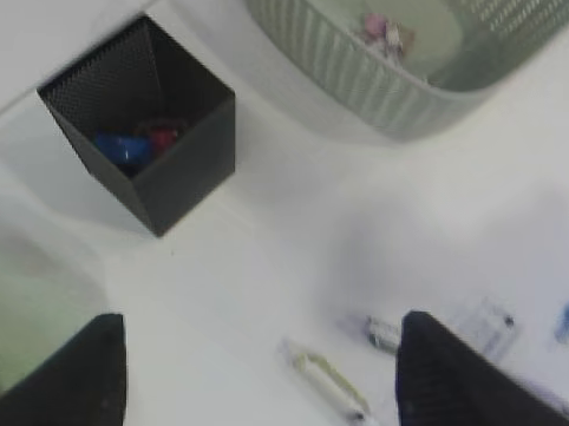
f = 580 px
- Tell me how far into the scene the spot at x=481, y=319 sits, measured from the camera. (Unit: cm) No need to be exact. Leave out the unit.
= 37
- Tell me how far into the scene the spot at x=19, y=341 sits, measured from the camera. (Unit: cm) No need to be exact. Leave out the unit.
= 34
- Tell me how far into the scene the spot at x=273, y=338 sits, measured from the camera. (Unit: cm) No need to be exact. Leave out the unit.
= 36
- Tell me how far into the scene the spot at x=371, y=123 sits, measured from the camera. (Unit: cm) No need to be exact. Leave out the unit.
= 40
